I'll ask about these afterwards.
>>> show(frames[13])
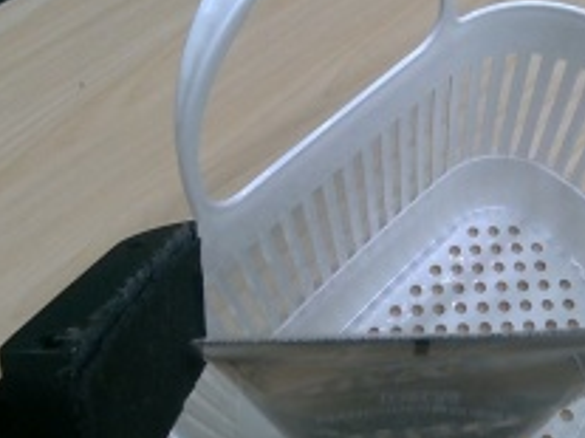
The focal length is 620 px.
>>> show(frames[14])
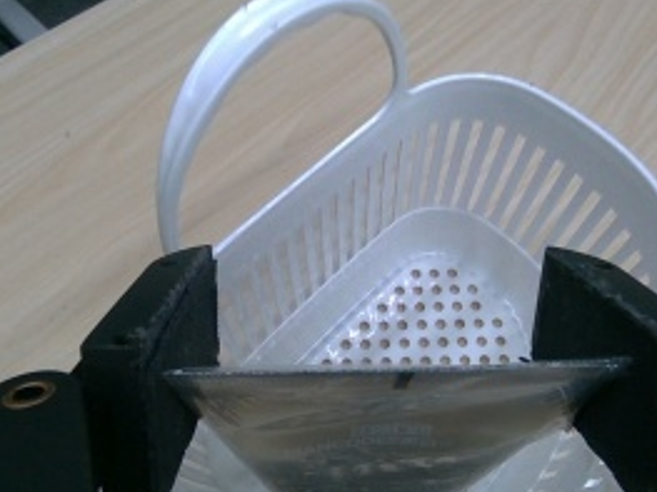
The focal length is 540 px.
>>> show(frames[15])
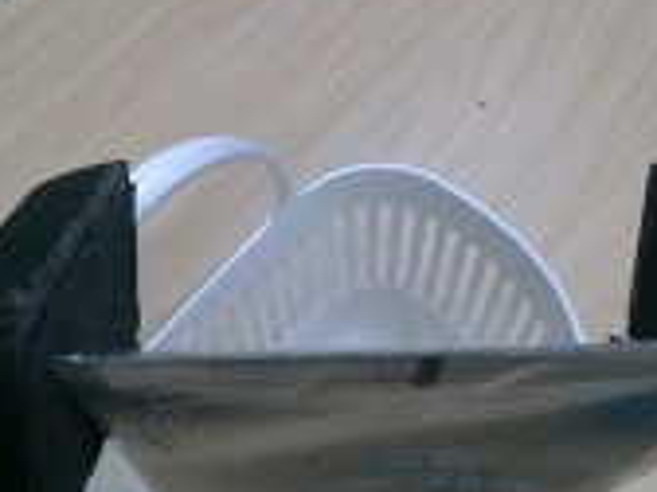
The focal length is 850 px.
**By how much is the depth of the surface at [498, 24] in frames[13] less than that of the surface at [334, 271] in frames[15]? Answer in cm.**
13 cm

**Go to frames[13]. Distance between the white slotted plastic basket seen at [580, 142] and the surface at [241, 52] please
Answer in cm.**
About 19 cm

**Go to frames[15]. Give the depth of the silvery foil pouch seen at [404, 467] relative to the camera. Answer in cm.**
About 8 cm

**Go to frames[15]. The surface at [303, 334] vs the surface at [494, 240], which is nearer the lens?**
The surface at [494, 240]

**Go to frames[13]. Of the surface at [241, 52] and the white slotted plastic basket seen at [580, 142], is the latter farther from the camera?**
No

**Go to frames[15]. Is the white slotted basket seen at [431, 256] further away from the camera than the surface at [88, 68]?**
No

